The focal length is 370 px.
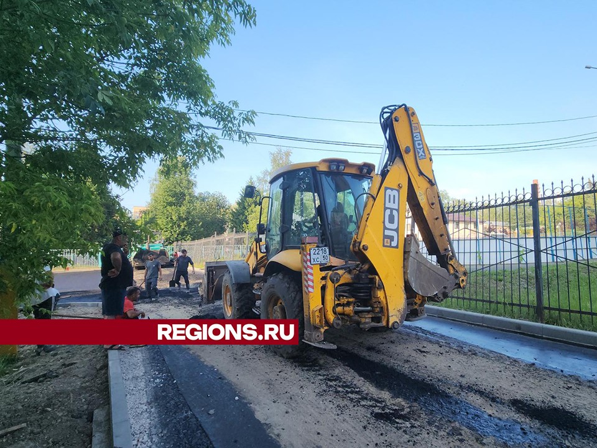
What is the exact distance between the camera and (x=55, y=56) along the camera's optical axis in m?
3.03

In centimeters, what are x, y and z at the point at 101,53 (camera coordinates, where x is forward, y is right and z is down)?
(450, -238, -206)

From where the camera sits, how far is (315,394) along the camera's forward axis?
3.99m

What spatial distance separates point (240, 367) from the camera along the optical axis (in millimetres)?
4957

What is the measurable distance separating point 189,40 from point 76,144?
2050 millimetres

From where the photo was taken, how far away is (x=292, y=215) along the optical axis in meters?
5.74

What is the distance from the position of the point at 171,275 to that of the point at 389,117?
18.5 m

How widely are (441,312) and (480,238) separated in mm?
2737

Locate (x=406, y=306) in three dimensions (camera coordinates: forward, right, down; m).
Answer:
(4.62, 1.34, 1.03)

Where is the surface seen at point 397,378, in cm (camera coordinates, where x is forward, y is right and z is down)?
(435, 116, 181)

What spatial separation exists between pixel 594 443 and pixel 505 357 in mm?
2100

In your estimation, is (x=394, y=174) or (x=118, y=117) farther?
(x=394, y=174)

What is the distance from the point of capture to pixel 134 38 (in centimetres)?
382

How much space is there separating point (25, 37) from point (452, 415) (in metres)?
4.79

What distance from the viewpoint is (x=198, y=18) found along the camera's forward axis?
17.4 feet

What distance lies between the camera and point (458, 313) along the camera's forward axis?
7.54 metres

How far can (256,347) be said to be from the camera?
5.82 meters

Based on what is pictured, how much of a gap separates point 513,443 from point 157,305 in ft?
30.6

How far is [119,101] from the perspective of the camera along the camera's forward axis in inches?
148

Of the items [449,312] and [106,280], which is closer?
[106,280]

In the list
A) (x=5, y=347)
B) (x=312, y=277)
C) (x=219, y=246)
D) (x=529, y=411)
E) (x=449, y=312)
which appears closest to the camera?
(x=529, y=411)

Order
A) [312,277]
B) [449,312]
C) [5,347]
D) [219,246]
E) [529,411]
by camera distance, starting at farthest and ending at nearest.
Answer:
[219,246]
[449,312]
[5,347]
[312,277]
[529,411]

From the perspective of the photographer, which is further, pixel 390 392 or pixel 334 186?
pixel 334 186
